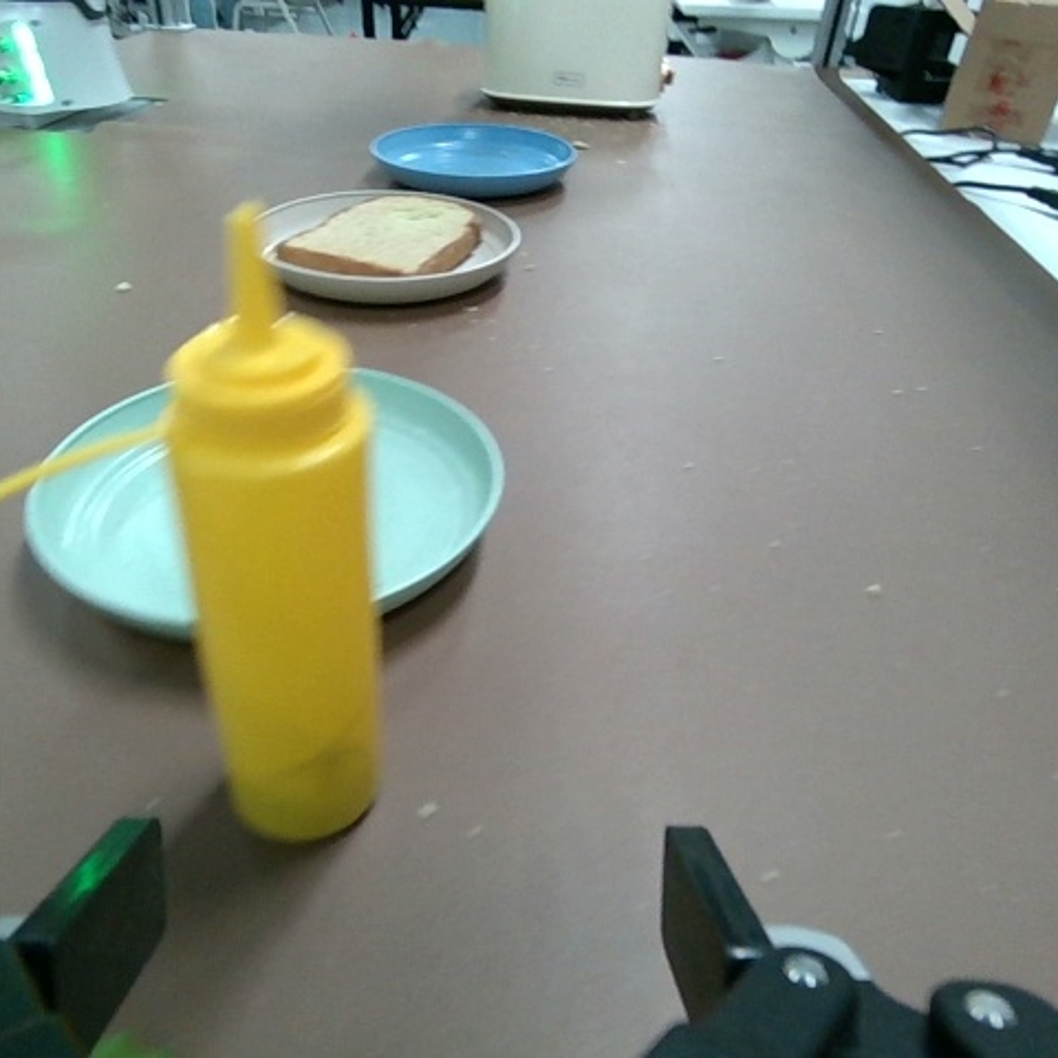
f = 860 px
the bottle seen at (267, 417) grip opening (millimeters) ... 40
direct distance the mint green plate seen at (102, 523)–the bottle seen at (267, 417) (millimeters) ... 223
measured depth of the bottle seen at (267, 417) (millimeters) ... 170
